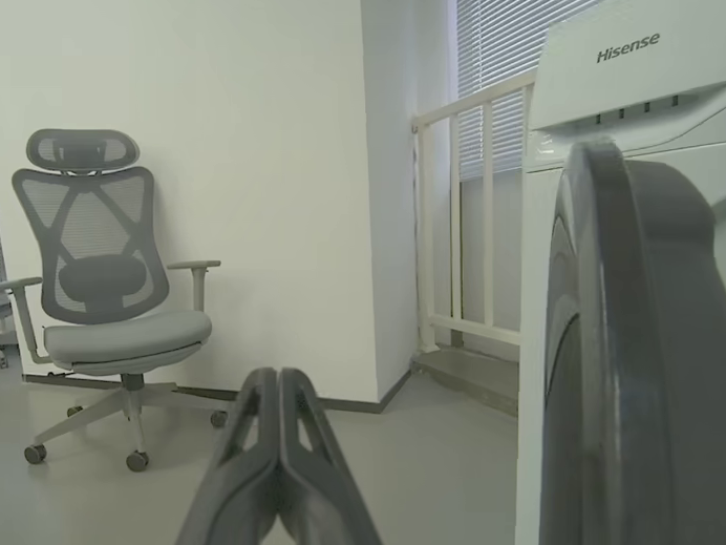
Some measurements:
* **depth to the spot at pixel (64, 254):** 149.9 centimeters.
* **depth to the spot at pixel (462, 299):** 178.0 centimeters.
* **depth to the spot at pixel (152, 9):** 160.8 centimeters.
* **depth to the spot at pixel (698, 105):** 38.4 centimeters.
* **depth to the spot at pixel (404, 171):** 176.9 centimeters.
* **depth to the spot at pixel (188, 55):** 160.9 centimeters.
